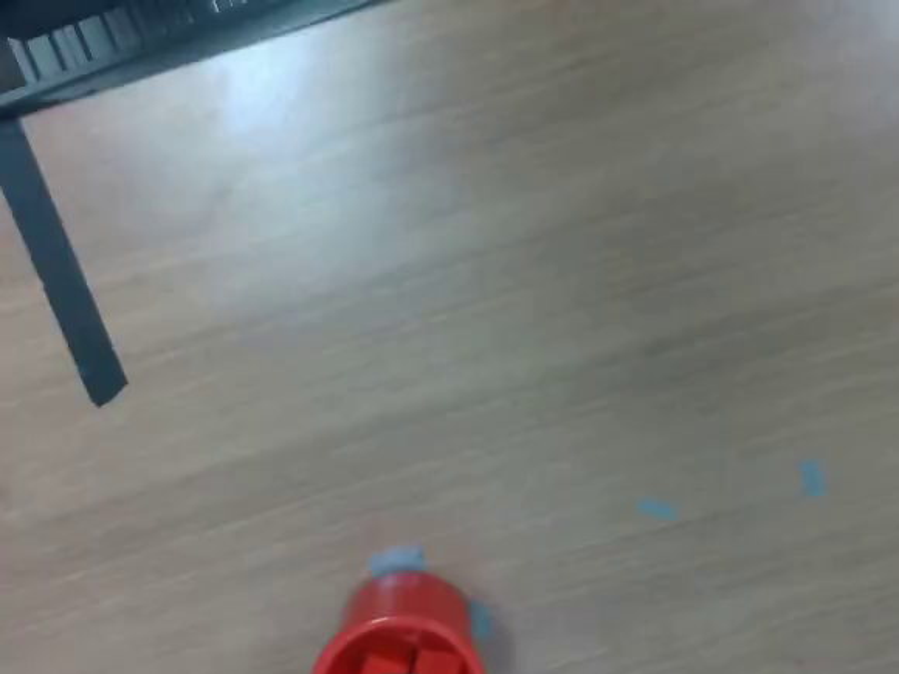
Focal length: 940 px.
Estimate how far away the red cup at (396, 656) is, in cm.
49.9
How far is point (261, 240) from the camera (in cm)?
52.0
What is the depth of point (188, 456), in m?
0.55
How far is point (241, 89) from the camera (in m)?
0.50
